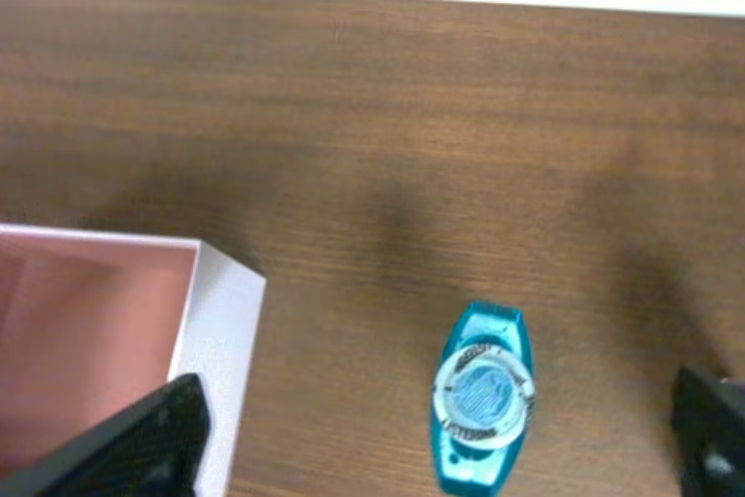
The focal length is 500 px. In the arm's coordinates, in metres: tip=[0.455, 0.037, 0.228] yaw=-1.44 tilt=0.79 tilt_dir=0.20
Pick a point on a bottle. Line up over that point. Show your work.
Bottle: at (485, 381)
Spot straight below the gripper: (435, 404)
Gap right in the image ≈ 0.016 m
Gap up in the image ≈ 0.007 m
Image right, in the arm's axes = (cos(yaw), sin(yaw)) = (cos(-1.44), sin(-1.44)) = (0.130, -0.991)
Image up, in the arm's axes = (-sin(yaw), cos(yaw)) = (0.991, 0.130)
Move = gap right × image right + gap up × image up = 0.016 × (0.130, -0.991) + 0.007 × (0.991, 0.130) = (0.009, -0.015) m
Target = tip + move = (0.455, 0.037) + (0.009, -0.015) = (0.464, 0.022) m
Length of the move = √(0.009² + (-0.015)²) = 0.017 m
Lined up already (within 0.02 m)? 0.017 < 0.02, so yes
